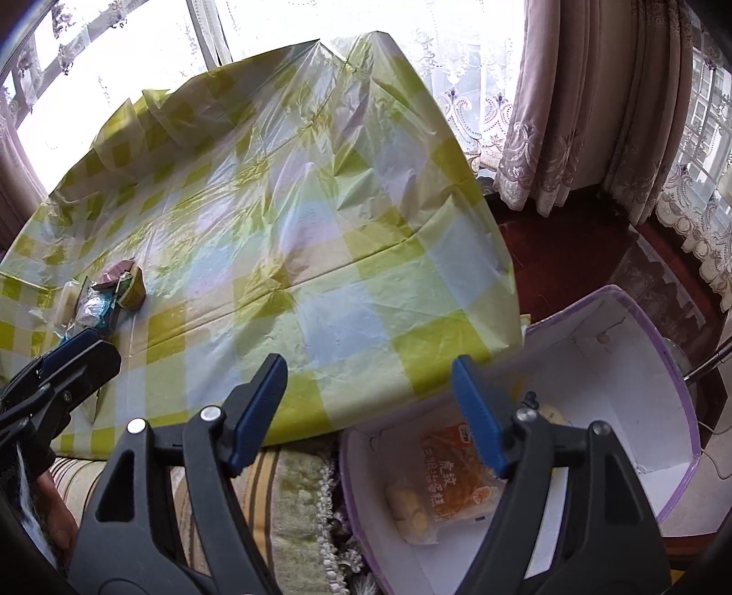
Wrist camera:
Prompt: Looking at this photo, is pixel (382, 330) farther from the camera than pixel (602, 212)? Answer yes or no.
Response: No

Prompt: What's the distance from my viewpoint to pixel (292, 229)?
Response: About 264mm

Prompt: depth from camera for pixel (382, 351)
Response: About 185mm

Prompt: Given pixel (411, 194) and pixel (492, 451), return the one closer to the camera.
Response: Pixel (492, 451)

